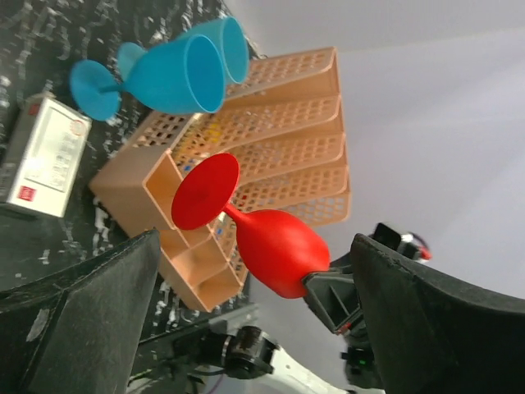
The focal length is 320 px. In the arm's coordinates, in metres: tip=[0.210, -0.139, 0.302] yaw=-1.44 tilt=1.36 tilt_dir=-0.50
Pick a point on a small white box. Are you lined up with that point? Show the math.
Small white box: pixel (43, 158)
Spot straight below the gripper: left of the picture
Offset right in the picture ~ 0.076 m
Offset up in the picture ~ 0.065 m
Picture right, in the arm's axes = (cos(yaw), sin(yaw)) = (cos(-1.44), sin(-1.44)) = (0.130, -0.991)
Picture up, in the arm's axes = (-sin(yaw), cos(yaw)) = (0.991, 0.130)
Move = offset right * picture right + offset up * picture up = 0.076 * (0.130, -0.991) + 0.065 * (0.991, 0.130) = (0.074, -0.067) m
Target = tip + move = (0.210, -0.139) + (0.074, -0.067) = (0.284, -0.206) m
Distance to move = sqrt(0.074**2 + (-0.067)**2) = 0.100 m
Lined up (within 0.02 m)? 0.100 >= 0.02, so no
